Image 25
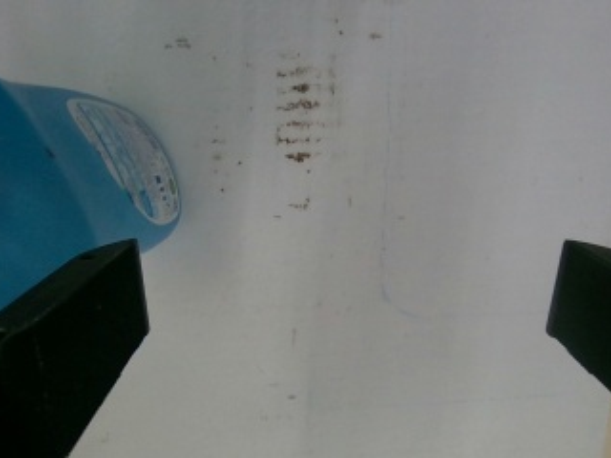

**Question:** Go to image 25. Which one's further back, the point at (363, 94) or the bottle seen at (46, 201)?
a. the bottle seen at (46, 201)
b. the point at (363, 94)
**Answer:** b

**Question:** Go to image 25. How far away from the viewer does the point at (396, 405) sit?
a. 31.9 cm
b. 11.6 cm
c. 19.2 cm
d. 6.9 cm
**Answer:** a

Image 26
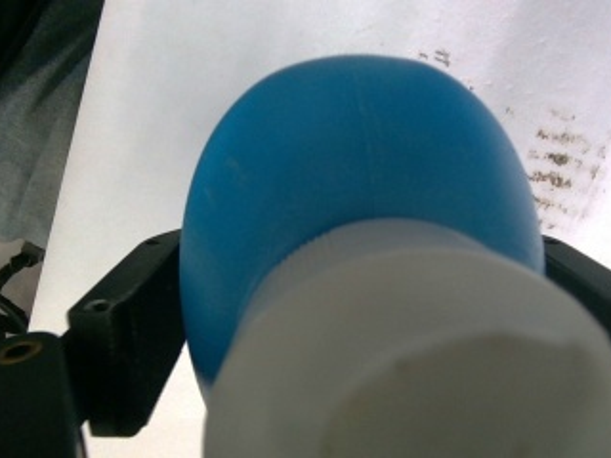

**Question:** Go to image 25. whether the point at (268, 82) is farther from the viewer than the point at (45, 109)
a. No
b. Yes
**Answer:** b

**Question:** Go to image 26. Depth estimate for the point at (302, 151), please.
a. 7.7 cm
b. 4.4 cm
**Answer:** a

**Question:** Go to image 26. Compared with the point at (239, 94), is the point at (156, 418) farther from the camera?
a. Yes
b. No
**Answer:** a

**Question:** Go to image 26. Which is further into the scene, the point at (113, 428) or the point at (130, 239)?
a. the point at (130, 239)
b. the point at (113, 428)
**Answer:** a

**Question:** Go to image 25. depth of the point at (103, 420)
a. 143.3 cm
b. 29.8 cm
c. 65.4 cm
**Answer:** b

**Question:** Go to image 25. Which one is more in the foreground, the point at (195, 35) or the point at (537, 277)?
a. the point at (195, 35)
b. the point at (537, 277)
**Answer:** a

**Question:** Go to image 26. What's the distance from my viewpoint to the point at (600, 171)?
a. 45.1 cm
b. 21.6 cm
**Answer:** b

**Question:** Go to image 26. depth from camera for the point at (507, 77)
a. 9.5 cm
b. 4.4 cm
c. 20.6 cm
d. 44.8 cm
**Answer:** c

